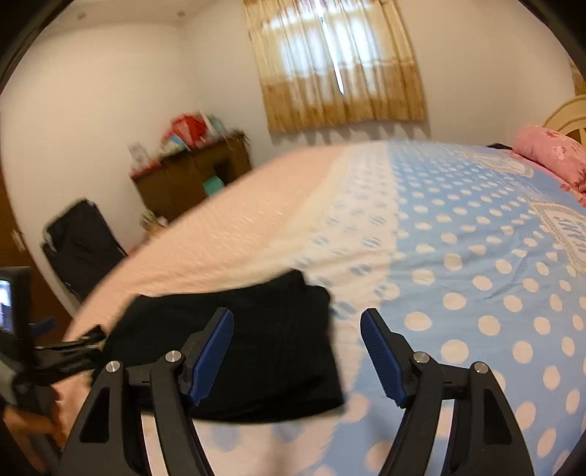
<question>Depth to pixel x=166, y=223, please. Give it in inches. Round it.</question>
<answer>66 inches.</answer>
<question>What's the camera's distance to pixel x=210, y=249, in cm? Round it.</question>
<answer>43 centimeters.</answer>
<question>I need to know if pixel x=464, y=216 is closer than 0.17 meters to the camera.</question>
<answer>No.</answer>
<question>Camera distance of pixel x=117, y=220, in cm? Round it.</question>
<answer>149 centimeters.</answer>
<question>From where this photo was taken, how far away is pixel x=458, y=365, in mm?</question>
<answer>147 millimeters.</answer>
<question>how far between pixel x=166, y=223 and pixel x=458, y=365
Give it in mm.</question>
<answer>2008 millimeters.</answer>
